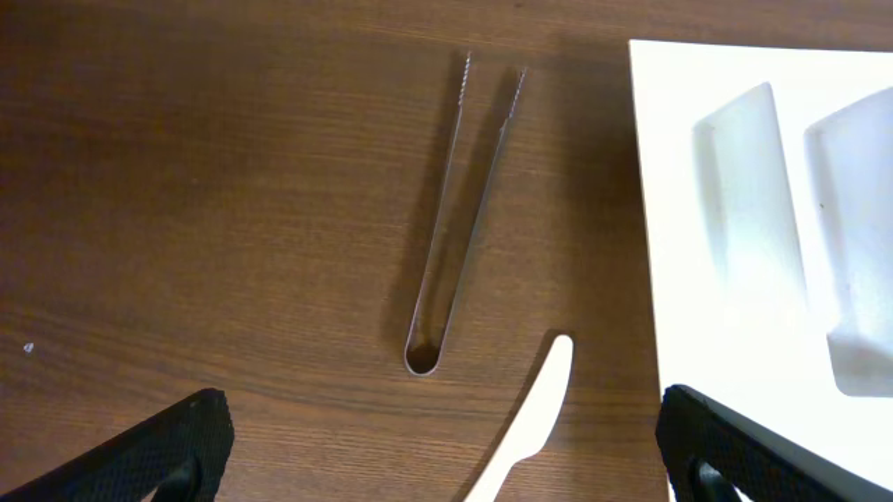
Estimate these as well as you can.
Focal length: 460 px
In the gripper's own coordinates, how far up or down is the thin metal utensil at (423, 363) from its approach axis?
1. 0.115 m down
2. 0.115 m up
1
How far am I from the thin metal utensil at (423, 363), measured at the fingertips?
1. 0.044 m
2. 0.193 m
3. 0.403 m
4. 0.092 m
2
